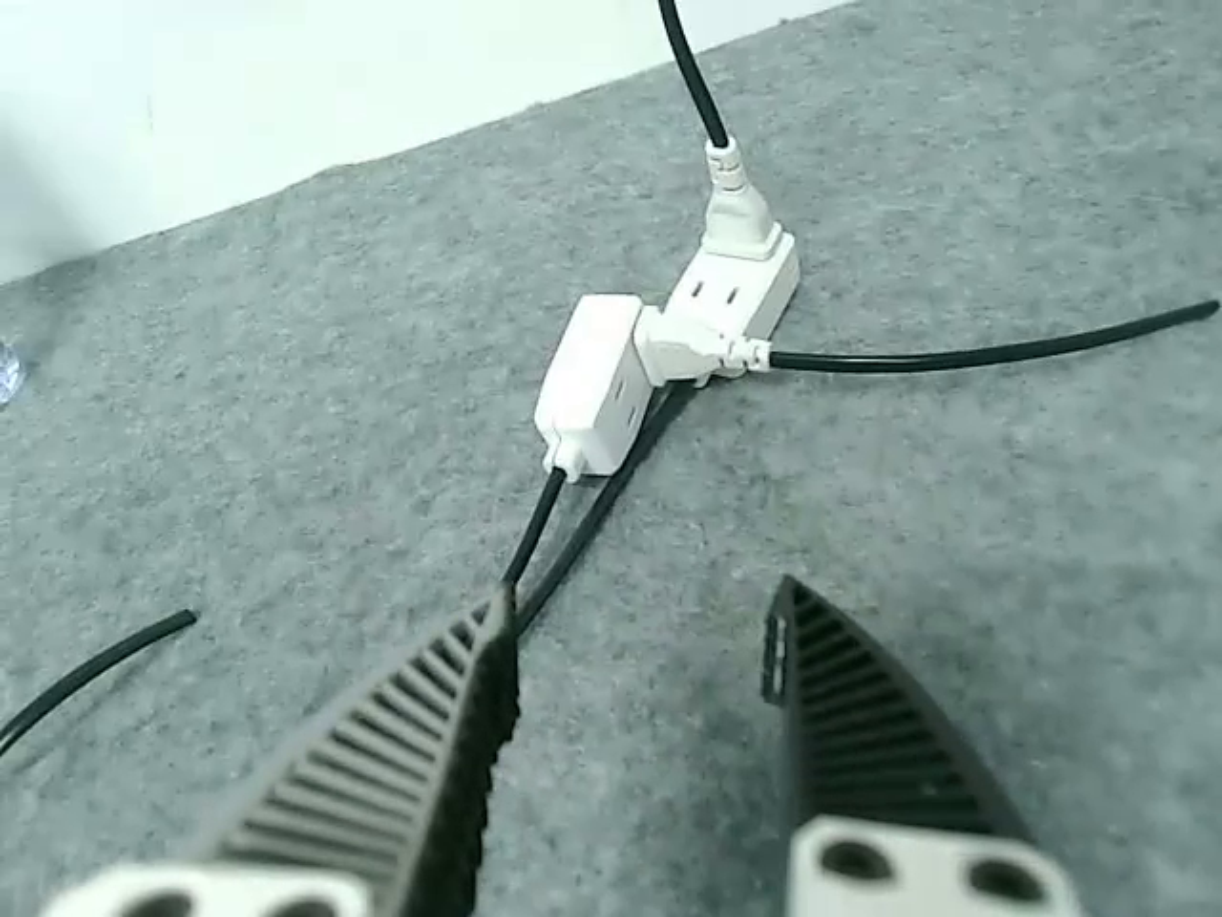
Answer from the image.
> the corded plug at (592, 405), width
A) 6 centimeters
B) 2 centimeters
C) 3 centimeters
C
> Please tell me how long the corded plug at (592, 405) is.
A) 5 centimeters
B) 1 centimeter
C) 3 centimeters
D) 12 centimeters
A
> Camera-to-corded plug at (592, 405) range?
A) 24 centimeters
B) 46 centimeters
A
